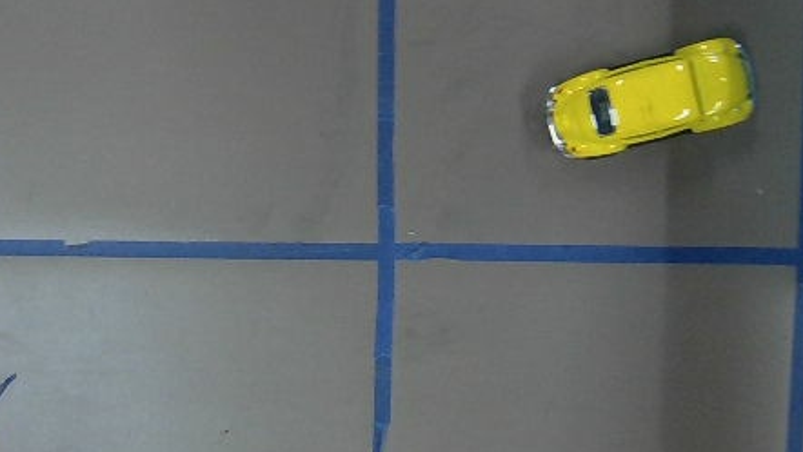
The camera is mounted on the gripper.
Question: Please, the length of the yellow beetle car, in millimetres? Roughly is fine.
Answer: 114 millimetres

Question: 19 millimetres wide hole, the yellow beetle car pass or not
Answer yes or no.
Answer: no

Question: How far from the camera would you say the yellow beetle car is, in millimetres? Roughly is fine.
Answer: 453 millimetres

